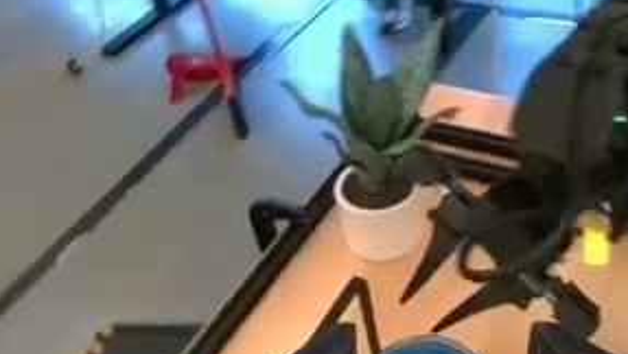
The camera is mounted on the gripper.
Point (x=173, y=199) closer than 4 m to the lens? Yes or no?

yes

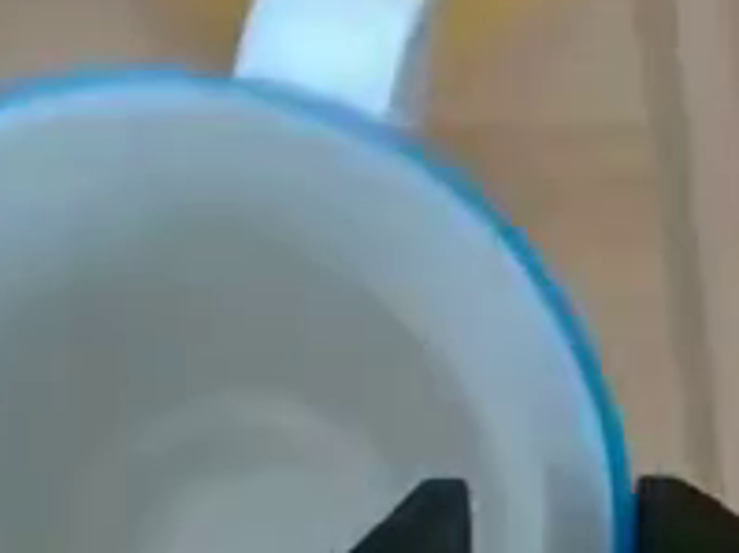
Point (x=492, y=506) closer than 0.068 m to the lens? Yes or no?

no

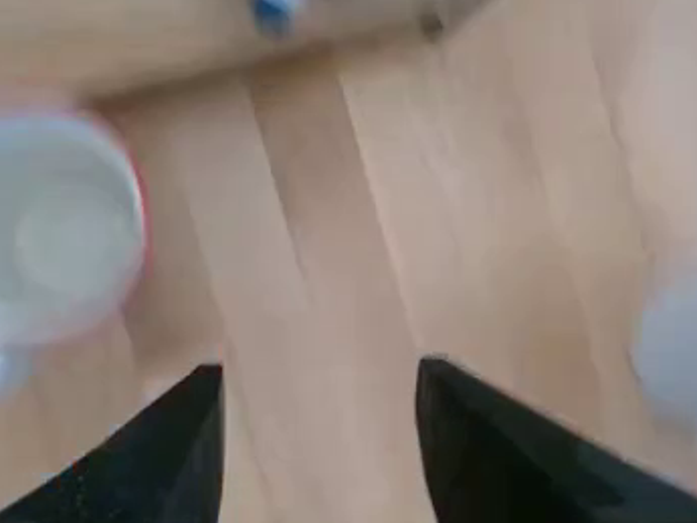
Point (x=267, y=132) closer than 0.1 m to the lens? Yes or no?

no

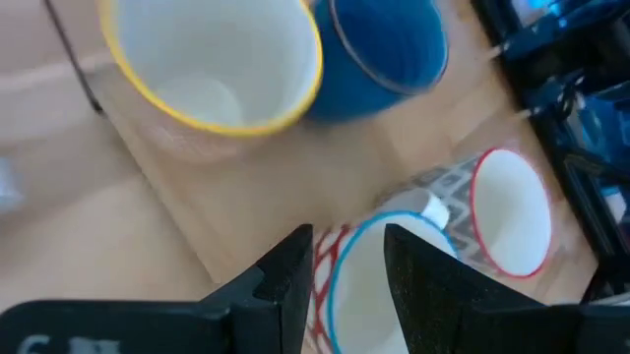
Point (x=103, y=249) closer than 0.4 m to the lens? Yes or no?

yes

